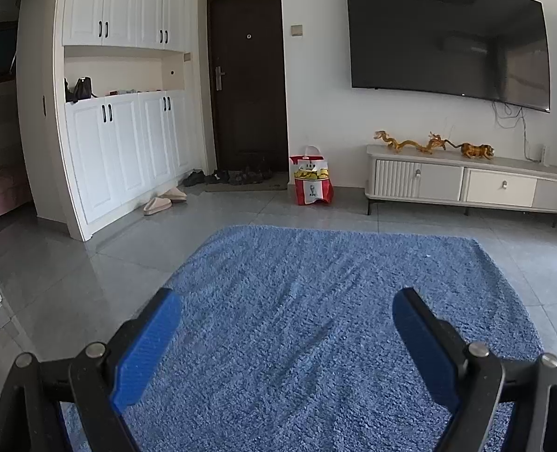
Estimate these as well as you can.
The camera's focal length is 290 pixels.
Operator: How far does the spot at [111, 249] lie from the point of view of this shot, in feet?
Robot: 5.2 feet.
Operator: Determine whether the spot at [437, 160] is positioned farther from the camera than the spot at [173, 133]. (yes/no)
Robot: No.
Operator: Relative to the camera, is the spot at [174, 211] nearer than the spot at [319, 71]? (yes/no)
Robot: No.
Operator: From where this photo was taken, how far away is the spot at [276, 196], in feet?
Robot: 7.2 feet.
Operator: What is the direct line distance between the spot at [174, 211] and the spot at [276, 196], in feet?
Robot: 2.6 feet.
